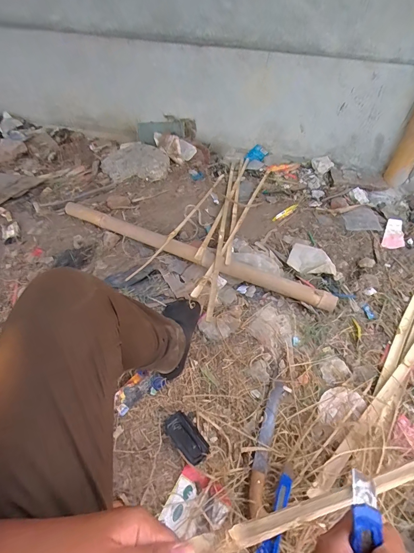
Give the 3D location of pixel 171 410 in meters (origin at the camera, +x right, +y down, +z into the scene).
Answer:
(-0.082, 0.308, 0.717)

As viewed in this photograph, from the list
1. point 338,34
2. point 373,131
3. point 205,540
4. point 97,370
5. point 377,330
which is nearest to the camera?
point 205,540

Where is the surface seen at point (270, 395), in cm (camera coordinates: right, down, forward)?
(15.2, 28.6, 74.8)

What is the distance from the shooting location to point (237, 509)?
0.60 m

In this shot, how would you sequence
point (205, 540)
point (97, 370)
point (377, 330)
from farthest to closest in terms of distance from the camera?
1. point (377, 330)
2. point (97, 370)
3. point (205, 540)

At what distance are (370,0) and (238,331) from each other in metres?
1.08

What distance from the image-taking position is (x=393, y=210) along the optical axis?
1151 mm

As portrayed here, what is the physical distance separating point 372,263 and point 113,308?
90.8 centimetres

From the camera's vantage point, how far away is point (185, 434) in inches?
26.76

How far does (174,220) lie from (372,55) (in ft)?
2.88

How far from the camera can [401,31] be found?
985 mm

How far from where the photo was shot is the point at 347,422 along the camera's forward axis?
68.2cm

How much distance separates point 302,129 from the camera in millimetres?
1308

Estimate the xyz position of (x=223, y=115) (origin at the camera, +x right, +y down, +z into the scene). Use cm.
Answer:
(7.1, -71.2, 137.9)

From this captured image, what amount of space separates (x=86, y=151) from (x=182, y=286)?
0.95 meters

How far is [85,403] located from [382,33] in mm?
1334

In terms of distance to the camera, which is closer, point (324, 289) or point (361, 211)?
point (324, 289)

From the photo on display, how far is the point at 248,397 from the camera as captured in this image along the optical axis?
74.7 cm

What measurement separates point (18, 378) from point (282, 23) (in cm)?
128.8

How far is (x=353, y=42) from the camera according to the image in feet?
3.46

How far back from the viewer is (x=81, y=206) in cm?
112.9

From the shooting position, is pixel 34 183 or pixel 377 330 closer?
pixel 377 330

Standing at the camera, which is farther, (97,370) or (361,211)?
(361,211)
